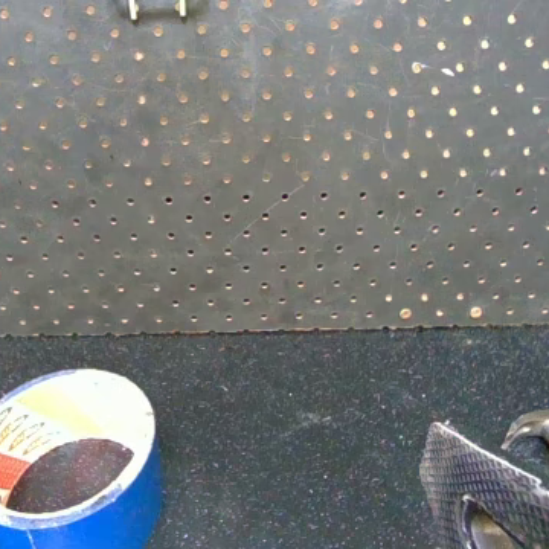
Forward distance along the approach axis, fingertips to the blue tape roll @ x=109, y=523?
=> ~5.8 cm
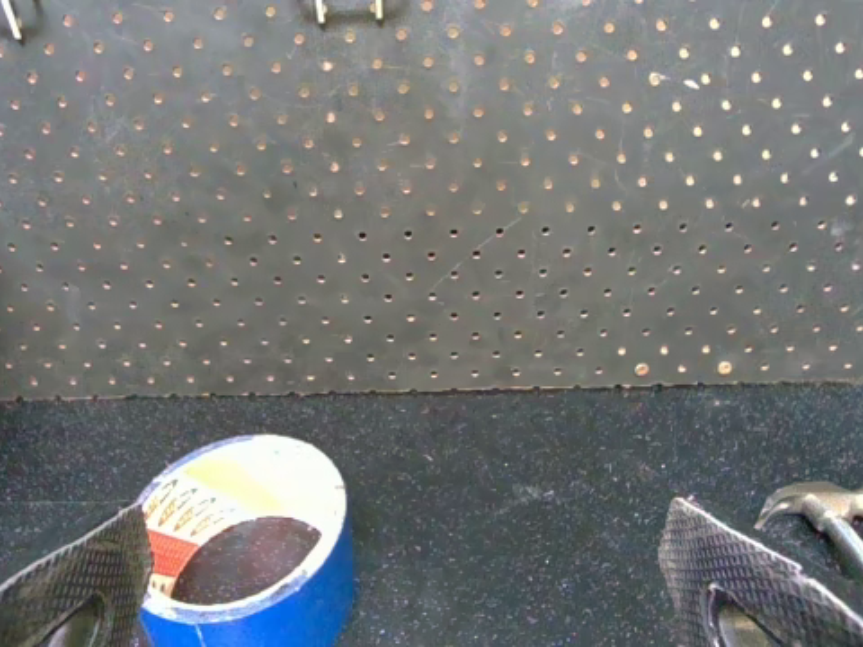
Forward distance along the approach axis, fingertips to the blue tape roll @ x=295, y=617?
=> ~5.9 cm
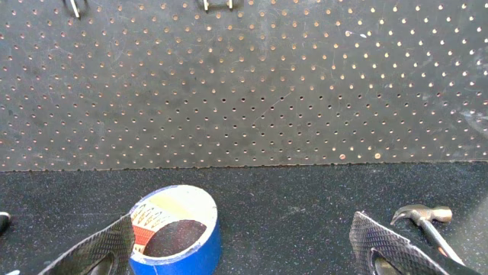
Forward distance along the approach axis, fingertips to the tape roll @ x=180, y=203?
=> ~13.8 cm
